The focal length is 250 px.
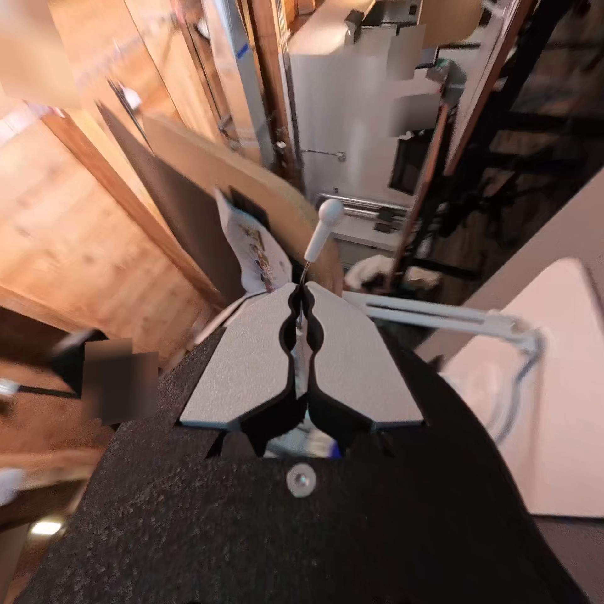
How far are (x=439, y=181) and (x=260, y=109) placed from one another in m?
2.433

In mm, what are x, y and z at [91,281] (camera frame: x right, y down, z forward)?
(-2102, -205, 2526)

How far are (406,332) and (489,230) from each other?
1843mm

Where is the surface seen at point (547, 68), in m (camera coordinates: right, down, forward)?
(1.905, -1.810, 1.964)

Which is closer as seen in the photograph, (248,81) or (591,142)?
(591,142)

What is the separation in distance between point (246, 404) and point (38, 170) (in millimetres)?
2915

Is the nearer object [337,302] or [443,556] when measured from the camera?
[443,556]

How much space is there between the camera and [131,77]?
2.334 metres

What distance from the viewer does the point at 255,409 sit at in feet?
0.218

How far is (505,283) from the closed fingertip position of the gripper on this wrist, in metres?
0.247

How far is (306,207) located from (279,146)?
4.231 metres

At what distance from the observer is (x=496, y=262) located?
1913 millimetres

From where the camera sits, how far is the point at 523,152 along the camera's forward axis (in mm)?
2133

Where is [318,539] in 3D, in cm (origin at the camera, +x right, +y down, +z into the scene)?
(0.3, 3.9, 4.2)

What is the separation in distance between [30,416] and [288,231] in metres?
3.615

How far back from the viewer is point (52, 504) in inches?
109.69

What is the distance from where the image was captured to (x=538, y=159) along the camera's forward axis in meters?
1.386

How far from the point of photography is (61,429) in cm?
272.7

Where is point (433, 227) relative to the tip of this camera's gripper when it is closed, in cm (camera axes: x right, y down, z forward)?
(106.0, -58.9, 189.2)

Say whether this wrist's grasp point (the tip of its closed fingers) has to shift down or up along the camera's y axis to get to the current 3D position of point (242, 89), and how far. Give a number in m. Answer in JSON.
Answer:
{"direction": "up", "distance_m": 2.158}

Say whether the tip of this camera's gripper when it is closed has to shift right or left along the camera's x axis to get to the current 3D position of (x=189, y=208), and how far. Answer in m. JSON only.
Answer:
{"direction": "left", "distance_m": 0.120}

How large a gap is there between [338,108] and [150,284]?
12.451 feet

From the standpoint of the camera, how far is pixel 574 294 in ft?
0.546

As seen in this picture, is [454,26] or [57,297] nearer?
[454,26]

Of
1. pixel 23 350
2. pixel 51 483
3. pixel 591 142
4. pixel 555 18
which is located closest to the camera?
pixel 555 18

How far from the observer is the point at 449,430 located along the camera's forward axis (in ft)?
0.202

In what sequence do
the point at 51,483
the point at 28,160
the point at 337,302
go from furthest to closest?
the point at 51,483, the point at 28,160, the point at 337,302
